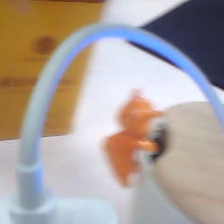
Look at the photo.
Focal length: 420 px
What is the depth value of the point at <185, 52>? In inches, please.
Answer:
19.1 in
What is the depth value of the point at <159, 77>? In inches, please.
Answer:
16.9 in
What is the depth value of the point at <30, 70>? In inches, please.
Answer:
10.8 in
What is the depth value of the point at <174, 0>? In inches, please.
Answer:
24.3 in
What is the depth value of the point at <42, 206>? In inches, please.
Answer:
3.3 in
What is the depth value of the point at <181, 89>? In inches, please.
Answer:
16.6 in
